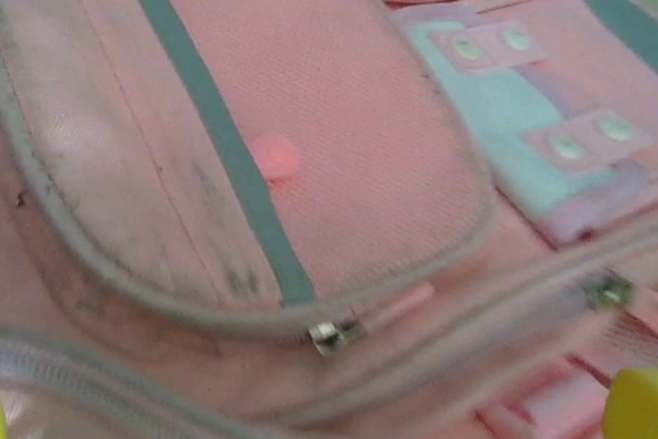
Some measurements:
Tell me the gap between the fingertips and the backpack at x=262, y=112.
About 125 mm.
